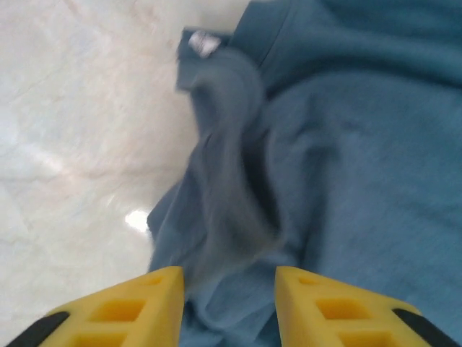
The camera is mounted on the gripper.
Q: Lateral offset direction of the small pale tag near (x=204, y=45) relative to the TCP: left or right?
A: left
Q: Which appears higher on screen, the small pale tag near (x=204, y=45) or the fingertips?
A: The small pale tag near (x=204, y=45).
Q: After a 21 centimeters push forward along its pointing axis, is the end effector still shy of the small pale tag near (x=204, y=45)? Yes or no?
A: No.
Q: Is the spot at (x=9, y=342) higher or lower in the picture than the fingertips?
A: Lower.
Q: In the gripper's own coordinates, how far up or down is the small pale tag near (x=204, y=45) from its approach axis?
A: Up: 6.8 centimeters.
